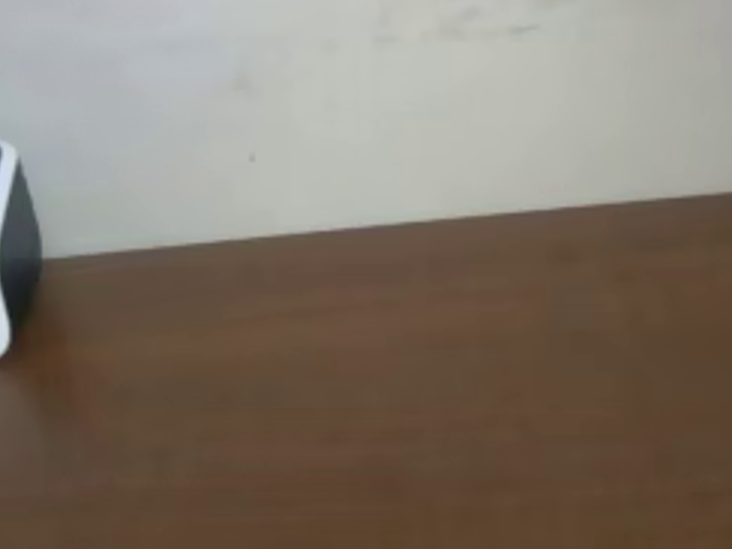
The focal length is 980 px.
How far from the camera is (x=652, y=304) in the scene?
1.651 ft

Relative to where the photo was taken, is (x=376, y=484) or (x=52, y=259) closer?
(x=376, y=484)

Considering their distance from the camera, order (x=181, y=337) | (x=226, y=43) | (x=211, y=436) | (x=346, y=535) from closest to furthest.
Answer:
(x=346, y=535) → (x=211, y=436) → (x=181, y=337) → (x=226, y=43)

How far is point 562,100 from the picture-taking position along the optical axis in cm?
60.6

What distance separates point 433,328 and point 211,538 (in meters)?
0.18

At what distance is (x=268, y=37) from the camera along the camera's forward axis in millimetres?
592

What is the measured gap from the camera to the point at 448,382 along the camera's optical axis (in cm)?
45.8

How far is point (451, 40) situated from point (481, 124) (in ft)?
0.18

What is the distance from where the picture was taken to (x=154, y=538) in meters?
0.38

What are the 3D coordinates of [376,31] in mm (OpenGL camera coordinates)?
(7, 143, -589)

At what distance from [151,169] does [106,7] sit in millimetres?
100

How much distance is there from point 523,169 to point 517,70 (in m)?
0.06

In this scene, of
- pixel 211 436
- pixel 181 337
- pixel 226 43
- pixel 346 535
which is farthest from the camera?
pixel 226 43

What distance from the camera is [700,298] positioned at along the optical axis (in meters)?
0.50

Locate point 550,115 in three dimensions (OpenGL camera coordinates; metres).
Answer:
(0.115, 0.098, -0.611)

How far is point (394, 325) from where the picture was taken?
1.687 feet

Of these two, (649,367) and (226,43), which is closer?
(649,367)

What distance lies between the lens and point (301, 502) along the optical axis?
0.39m

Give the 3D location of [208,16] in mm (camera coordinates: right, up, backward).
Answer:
(-92, 151, -587)

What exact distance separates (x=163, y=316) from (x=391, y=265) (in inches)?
5.33

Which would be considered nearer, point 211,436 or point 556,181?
point 211,436

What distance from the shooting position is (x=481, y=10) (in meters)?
0.58

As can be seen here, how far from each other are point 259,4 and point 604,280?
0.843ft
